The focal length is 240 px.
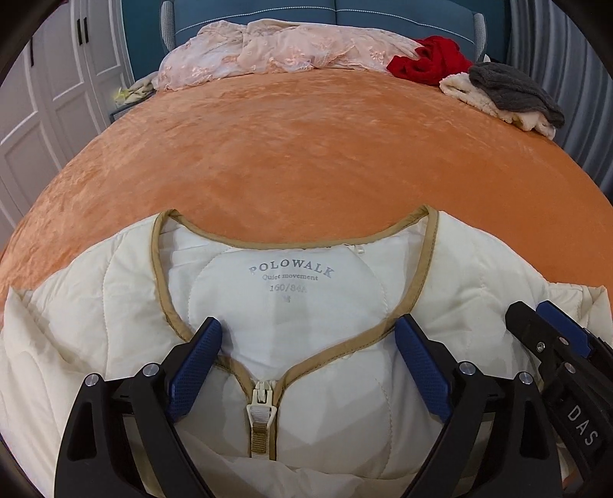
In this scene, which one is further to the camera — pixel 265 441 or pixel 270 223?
pixel 270 223

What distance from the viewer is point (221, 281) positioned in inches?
4.77

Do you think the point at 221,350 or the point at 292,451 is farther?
the point at 221,350

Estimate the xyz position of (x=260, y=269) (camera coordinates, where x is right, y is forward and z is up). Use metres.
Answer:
(-0.025, 0.123, -0.006)

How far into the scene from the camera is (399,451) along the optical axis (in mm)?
68

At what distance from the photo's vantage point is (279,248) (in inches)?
5.43

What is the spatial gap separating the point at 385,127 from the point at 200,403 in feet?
1.096

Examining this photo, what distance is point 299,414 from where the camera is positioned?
3.16 inches

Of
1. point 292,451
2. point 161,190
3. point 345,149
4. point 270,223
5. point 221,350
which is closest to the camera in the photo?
point 292,451

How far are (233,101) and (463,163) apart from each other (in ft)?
1.386

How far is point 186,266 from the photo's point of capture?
129 mm

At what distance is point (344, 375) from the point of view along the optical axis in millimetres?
91

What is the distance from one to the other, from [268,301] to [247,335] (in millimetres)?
19

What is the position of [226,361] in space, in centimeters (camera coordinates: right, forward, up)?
(-3.7, 9.5, -4.7)

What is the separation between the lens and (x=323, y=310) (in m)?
0.109

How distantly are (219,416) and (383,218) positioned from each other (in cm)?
15.2

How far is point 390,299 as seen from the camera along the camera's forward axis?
11.5 cm

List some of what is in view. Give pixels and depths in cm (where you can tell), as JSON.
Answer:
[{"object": "orange bedspread", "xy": [307, 153], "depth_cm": 21.7}, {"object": "collar", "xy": [426, 264], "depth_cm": 11.6}, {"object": "zipper", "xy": [263, 406], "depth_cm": 8.2}, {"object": "printed size label", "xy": [289, 273], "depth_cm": 12.0}, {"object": "cream quilted jacket", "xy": [96, 314]}, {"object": "red garment", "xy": [434, 61]}]
